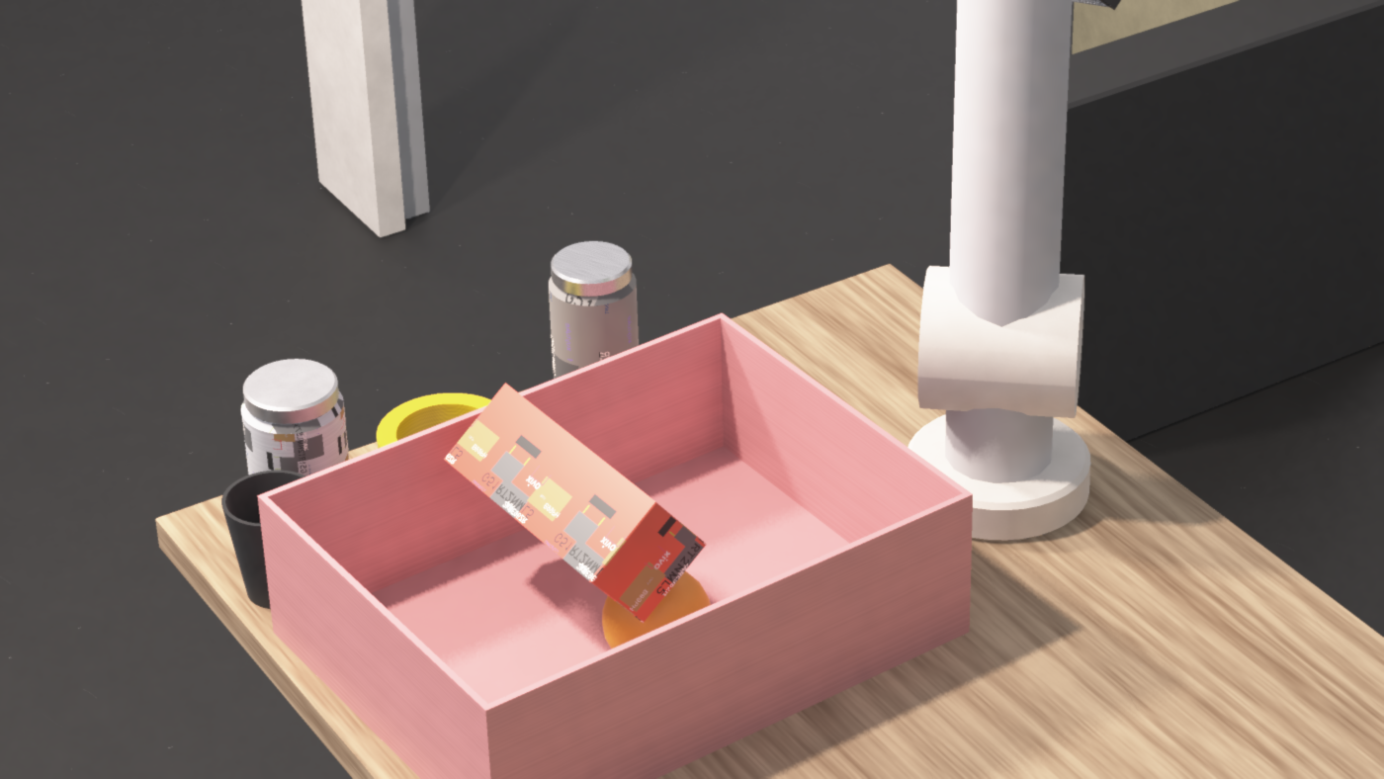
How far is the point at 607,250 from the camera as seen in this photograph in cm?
258.9

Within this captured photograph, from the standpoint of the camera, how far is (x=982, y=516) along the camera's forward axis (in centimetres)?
247.5

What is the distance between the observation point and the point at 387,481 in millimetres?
2410

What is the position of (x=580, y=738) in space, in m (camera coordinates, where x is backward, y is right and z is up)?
(-2.208, -0.073, -0.230)

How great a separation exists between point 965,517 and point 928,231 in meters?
1.834

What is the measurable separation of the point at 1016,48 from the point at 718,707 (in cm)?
49.8

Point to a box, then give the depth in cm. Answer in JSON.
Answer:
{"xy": [575, 503], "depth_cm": 229.9}

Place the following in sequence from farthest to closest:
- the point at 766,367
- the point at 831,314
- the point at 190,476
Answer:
the point at 190,476, the point at 831,314, the point at 766,367

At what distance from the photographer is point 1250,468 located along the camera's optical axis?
12.145 ft

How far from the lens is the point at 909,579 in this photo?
233.3 cm

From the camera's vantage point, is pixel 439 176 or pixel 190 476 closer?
pixel 190 476

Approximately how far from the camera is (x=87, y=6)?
4.727 metres

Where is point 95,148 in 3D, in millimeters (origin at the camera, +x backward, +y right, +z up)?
(-4378, -778, 314)

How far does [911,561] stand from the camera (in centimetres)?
232.6

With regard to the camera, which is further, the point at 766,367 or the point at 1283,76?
the point at 1283,76

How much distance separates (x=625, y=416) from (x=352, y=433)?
1.324 meters

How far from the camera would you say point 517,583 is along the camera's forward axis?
245.4cm

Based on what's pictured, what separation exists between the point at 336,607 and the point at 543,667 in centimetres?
16.3
